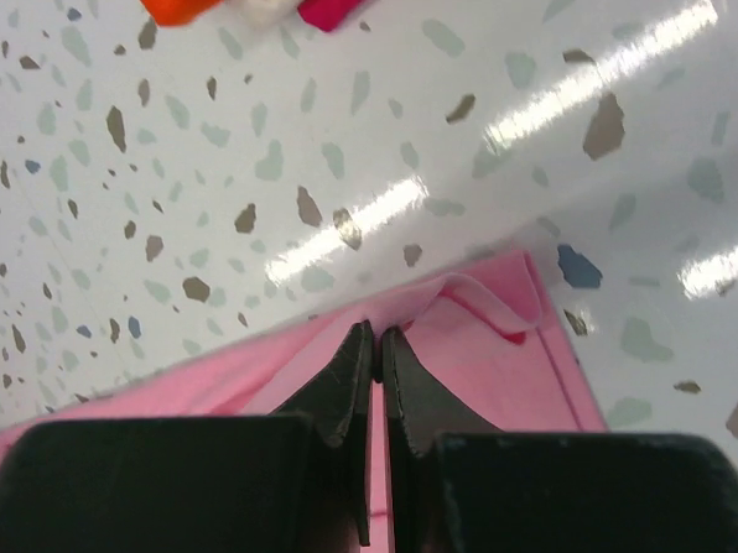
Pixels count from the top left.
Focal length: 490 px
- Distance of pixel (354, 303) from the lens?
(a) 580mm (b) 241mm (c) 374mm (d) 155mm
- (b) 241mm
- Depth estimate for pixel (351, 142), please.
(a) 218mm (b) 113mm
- (a) 218mm
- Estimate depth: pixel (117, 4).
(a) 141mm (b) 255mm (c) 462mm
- (b) 255mm
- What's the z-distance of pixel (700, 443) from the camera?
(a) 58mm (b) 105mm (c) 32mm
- (c) 32mm
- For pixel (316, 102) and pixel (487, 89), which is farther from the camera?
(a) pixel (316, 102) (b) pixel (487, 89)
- (a) pixel (316, 102)
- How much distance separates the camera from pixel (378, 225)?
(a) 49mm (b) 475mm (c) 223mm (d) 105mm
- (c) 223mm
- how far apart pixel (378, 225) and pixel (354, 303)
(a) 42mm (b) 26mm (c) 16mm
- (a) 42mm
